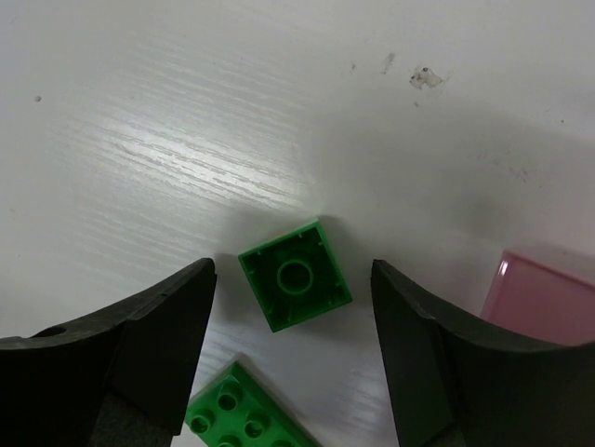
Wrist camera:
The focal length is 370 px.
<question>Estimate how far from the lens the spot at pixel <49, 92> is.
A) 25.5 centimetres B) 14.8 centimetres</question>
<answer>B</answer>
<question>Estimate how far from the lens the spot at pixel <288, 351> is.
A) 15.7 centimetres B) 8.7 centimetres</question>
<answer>A</answer>
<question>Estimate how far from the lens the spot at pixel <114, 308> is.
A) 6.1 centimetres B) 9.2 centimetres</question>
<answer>B</answer>
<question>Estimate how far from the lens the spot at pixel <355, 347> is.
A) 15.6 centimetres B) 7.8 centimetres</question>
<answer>A</answer>
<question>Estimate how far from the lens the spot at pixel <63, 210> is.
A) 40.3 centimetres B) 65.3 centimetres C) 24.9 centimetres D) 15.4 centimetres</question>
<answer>D</answer>
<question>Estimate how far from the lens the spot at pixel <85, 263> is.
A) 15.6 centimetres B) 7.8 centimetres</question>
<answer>A</answer>
